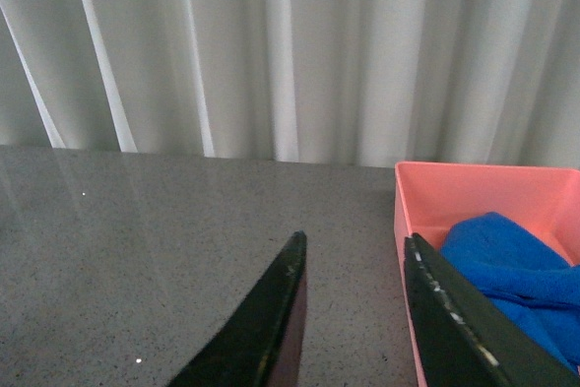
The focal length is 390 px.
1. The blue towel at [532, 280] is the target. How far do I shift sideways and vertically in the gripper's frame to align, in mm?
204 right, 227 down
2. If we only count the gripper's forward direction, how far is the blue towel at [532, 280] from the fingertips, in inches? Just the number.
8
